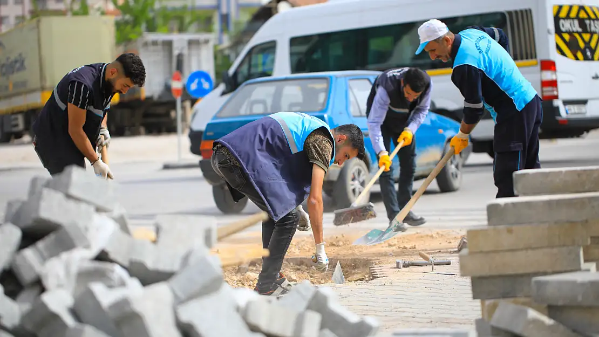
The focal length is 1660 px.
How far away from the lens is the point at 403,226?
54.4ft

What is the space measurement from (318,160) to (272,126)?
594 millimetres

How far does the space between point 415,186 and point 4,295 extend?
1979cm

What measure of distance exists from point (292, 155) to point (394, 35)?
20236mm

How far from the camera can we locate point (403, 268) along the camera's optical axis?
509 inches

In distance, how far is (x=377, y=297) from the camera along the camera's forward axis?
1089 cm

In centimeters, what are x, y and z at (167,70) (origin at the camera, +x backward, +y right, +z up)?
(-6247, -497, 368)

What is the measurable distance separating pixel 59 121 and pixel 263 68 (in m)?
20.1

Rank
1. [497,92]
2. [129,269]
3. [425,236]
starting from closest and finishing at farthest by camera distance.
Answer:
[129,269]
[497,92]
[425,236]

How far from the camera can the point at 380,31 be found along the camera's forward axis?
1219 inches

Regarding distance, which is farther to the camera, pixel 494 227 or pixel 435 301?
pixel 435 301

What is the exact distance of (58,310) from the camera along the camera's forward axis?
6.56 m

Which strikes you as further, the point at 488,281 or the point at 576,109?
the point at 576,109

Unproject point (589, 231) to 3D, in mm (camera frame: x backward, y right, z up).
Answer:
(-8156, 1426, -308)

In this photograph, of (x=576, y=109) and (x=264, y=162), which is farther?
(x=576, y=109)

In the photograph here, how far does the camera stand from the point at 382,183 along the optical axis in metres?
17.6

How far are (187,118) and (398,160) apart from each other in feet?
140

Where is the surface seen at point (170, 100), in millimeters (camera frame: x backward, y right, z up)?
(-63875, -4956, 2618)

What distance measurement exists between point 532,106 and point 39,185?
545 centimetres

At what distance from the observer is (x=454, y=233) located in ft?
53.8

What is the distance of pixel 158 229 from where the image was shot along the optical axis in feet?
25.0

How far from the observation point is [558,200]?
26.6 feet

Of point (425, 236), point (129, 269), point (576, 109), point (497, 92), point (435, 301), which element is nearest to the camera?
point (129, 269)
